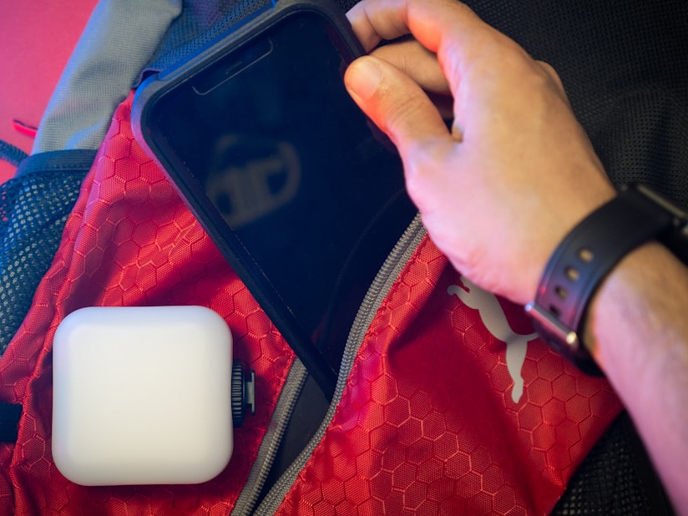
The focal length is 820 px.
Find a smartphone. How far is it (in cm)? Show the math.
Location: (283, 168)
Edges: (236, 27), (333, 392)
Span in the image = √((333 - 236)² + (392 - 27)²) = 378 px
Physical span ≈ 14.1 cm
Depth = focal length × physical span / span in the image = 820 × 14.1 / 378 = 30.6 cm
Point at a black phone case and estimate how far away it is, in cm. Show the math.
Location: (185, 180)
Edges: (229, 30), (329, 397)
Span in the image = √((329 - 229)² + (397 - 30)²) = 380 px
Physical span ≈ 13.6 cm
Depth = focal length × physical span / span in the image = 820 × 13.6 / 380 = 29.3 cm
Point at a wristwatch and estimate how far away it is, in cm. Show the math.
Location: (604, 255)
Edges: (536, 324), (678, 209)
Span in the image = √((678 - 536)² + (324 - 209)²) = 183 px
Physical span ≈ 5.7 cm
Depth = focal length × physical span / span in the image = 820 × 5.7 / 183 = 25.5 cm
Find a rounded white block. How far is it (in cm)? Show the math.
Location: (142, 395)
Edges: (53, 448), (230, 343)
Span in the image = √((230 - 53)² + (448 - 343)²) = 206 px
Physical span ≈ 7.6 cm
Depth = focal length × physical span / span in the image = 820 × 7.6 / 206 = 30.3 cm
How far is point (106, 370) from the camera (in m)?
0.302
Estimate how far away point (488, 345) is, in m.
0.325
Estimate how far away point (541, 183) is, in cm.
26.8
